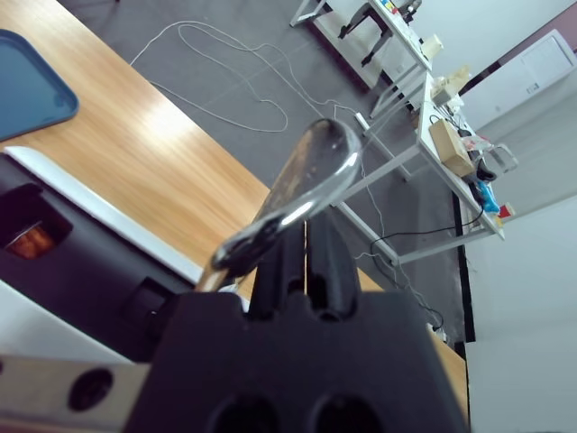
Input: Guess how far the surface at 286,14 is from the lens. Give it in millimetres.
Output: 2823 mm.
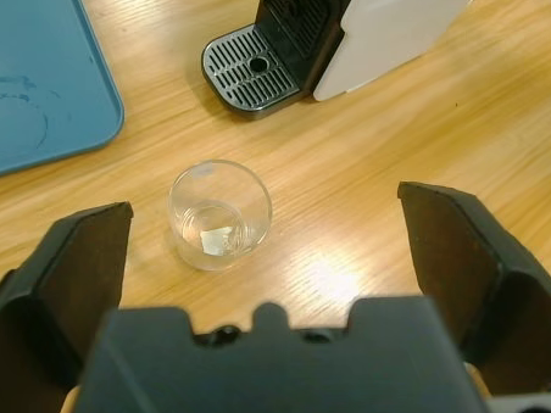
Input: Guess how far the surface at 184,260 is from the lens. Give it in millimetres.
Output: 309 mm.
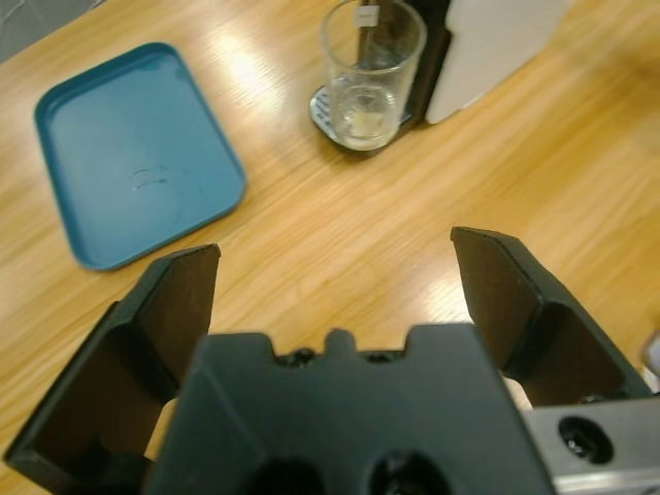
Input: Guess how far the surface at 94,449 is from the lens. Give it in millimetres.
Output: 61 mm.
